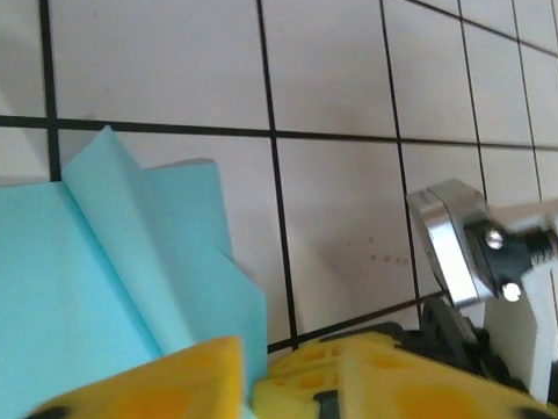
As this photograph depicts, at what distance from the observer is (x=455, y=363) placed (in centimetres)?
17.7

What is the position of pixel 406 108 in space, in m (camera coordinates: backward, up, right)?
(-0.294, 0.066, 0.083)

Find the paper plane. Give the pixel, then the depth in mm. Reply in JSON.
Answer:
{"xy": [89, 283], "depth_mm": 166}

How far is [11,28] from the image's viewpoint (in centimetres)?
15.6

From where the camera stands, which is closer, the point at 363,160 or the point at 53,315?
the point at 53,315

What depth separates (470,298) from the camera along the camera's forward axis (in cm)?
16.4

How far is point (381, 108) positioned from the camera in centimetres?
27.8

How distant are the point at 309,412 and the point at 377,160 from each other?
0.152 m

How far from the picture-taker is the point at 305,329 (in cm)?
22.6

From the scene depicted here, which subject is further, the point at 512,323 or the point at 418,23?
the point at 418,23

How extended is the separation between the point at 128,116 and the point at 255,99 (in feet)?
0.212

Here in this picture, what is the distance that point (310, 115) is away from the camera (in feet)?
0.790

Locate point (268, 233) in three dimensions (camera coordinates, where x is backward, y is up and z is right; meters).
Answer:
(-0.217, -0.011, -0.005)

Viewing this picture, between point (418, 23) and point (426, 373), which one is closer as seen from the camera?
point (426, 373)

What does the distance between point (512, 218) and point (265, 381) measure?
0.387 ft

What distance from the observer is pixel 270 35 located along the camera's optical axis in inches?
8.99

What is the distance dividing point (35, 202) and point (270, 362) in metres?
0.121

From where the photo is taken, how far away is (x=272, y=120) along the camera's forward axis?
0.224 m
